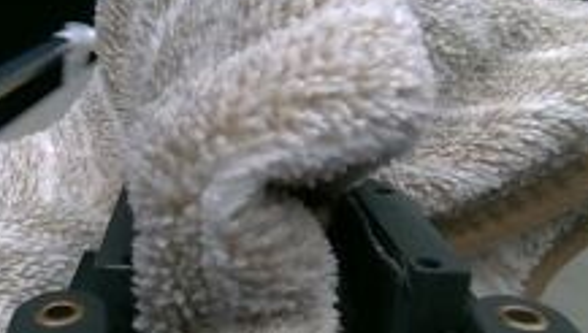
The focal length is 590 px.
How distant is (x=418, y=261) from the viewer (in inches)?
3.16

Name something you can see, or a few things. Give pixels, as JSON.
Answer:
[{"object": "towel", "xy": [269, 79]}]

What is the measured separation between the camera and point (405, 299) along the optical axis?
7.9 cm

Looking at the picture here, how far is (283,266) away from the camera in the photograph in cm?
7.2

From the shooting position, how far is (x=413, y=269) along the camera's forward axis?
0.256ft

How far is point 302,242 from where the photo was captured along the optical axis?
7.4 cm

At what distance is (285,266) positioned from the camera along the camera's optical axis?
0.072 m

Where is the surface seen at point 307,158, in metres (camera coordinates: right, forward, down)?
(0.001, 0.070, -0.001)

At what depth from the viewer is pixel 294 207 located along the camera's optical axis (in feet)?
0.243

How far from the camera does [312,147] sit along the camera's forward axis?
0.070 metres
